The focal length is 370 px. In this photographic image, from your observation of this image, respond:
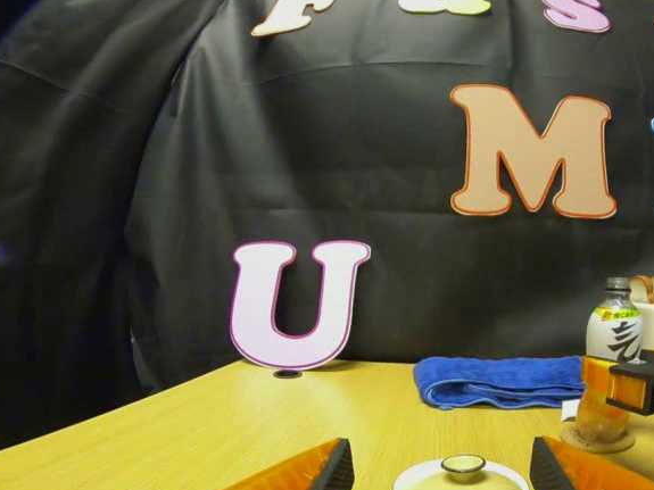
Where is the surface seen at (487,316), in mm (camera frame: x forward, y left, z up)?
(648, -310, -159)

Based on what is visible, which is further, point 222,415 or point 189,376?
point 189,376

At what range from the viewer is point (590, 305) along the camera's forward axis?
1.870 feet

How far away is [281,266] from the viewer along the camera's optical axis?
78.5cm

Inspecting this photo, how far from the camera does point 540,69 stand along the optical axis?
64.8cm

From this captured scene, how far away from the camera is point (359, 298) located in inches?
29.03

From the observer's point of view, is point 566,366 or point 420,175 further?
point 420,175

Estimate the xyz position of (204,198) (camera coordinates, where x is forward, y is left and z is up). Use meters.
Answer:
(0.817, 0.292, 0.126)

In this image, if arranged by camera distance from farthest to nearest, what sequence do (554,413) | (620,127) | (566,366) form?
(620,127) > (566,366) > (554,413)

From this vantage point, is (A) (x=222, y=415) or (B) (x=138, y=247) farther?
(B) (x=138, y=247)

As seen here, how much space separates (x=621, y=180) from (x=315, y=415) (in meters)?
0.767

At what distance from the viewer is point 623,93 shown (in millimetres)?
584

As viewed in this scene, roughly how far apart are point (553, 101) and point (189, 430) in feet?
3.031

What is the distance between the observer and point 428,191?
698 mm

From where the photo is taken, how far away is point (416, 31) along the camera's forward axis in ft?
2.440

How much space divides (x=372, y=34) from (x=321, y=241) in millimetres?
600

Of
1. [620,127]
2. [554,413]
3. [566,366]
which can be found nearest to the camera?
[554,413]

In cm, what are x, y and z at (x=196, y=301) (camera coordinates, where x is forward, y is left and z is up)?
(76.8, 29.7, -13.0)

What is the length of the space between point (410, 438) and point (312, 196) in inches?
23.34

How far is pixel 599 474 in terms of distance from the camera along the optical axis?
0.073 meters

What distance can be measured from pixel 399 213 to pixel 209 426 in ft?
1.804

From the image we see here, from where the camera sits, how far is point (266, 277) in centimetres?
77.9

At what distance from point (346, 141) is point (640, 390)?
0.739 meters
